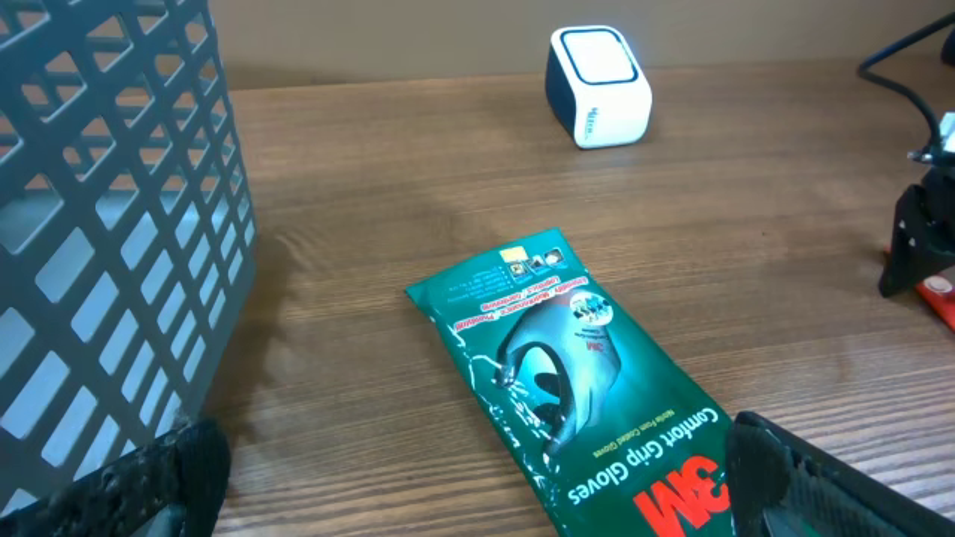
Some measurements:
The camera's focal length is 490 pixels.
### Estimate the sideways and vertical offset of the large grey plastic basket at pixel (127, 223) from the gripper's line of sight.
A) 14.1 cm right, 0.4 cm up
B) 14.1 cm left, 0.4 cm up
B) 14.1 cm left, 0.4 cm up

### Along the approach axis only, how far from the fingertips to the large grey plastic basket?
A) 11.1 cm
B) 16.2 cm
A) 11.1 cm

### What's the approach distance from the fingertips to the packet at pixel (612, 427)?
A) 14.5 cm
B) 27.3 cm
A) 14.5 cm

### left or right of the jaws: the packet
A) right
B) left
A) right

